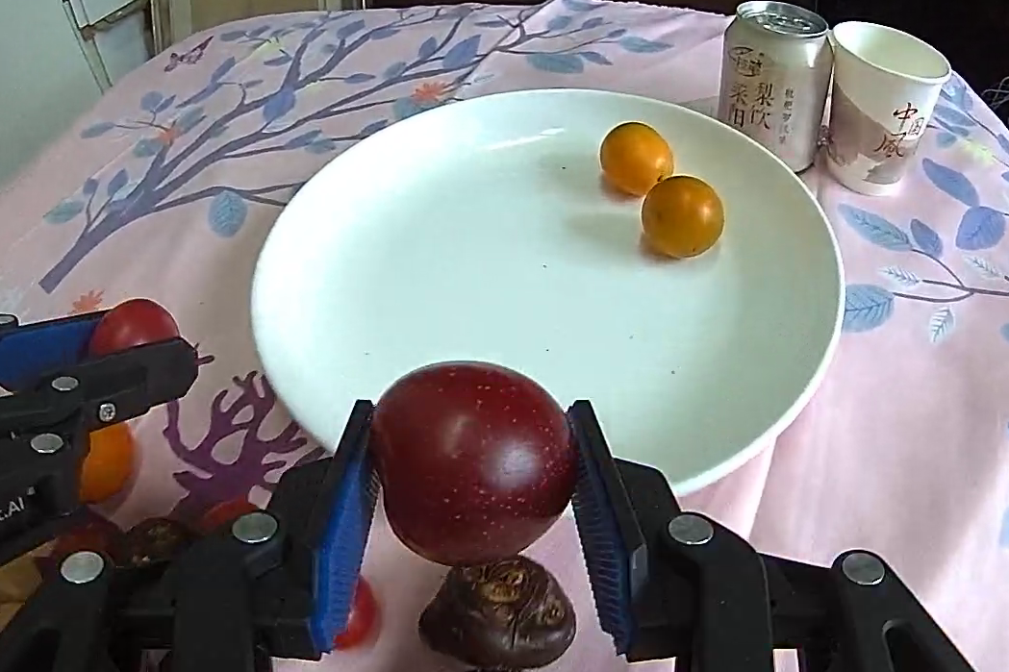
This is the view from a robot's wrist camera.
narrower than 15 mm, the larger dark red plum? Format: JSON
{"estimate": false}
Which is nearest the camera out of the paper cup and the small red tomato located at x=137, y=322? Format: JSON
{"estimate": "small red tomato"}
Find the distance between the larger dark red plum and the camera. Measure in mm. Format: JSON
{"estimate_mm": 94}
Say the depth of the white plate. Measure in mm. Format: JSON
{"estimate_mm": 296}
